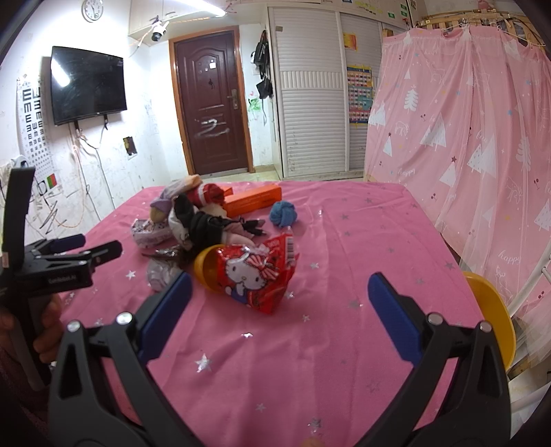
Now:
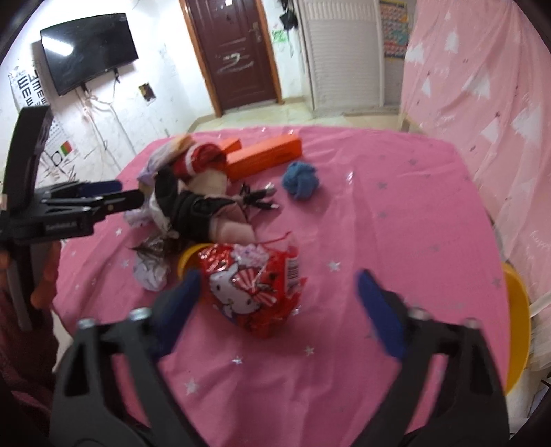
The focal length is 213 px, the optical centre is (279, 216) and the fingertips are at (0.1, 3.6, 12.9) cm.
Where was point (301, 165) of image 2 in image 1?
[284, 202]
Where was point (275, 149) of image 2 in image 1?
[261, 194]
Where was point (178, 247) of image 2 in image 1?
[190, 255]
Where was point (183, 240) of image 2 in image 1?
[197, 248]
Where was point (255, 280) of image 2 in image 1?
[262, 262]
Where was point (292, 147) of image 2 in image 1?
[274, 193]
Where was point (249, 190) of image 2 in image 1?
[244, 220]
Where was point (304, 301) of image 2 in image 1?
[295, 288]
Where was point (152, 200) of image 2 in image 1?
[171, 217]
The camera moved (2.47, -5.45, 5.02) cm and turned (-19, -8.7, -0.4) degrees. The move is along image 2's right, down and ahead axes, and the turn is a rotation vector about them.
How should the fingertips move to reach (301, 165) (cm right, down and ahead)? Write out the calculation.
In image 1: (284, 202)
Lens distortion: small
Corrected for the turn = (284, 202) rotated by (19, 8.7, 0.4) degrees = (319, 126)
Parallax in y = 126 − 165 = -39 px
Pixels from centre = 126 − 216 = -90 px
Depth = (focal length × move down − pixels from centre × move ahead) / parallax = (213 × (-5.45) − (-90) × 5.02) / (-39) = (-1160.85 − (-451.8)) / (-39) = -709.05 / (-39) = 18.2 cm
Right of the camera ≈ 2.0 cm
Down from the camera ≈ -4.5 cm
From the fingertips = (right, down, depth) − fingertips = (2.0, -4.5, 18.2) − (0.1, 3.6, 12.9) = (1.9, -8.1, 5.3) cm
Between the fingers? no
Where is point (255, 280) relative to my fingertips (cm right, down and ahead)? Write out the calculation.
In image 1: (262, 262)
Lens distortion: small
Corrected for the turn = (262, 262) rotated by (19, 8.7, 0.4) degrees = (295, 190)
Parallax in y = 190 − 280 = -90 px
Pixels from centre = 190 − 216 = -26 px
Depth = (focal length × move down − pixels from centre × move ahead) / parallax = (213 × (-5.45) − (-26) × 5.02) / (-90) = (-1160.85 − (-130.52)) / (-90) = -1030.33 / (-90) = 11.4 cm
Right of the camera ≈ -1.3 cm
Down from the camera ≈ 3.6 cm
From the fingertips = (right, down, depth) − fingertips = (-1.3, 3.6, 11.4) − (0.1, 3.6, 12.9) = (-1.4, 0.0, -1.5) cm
Between the fingers? yes
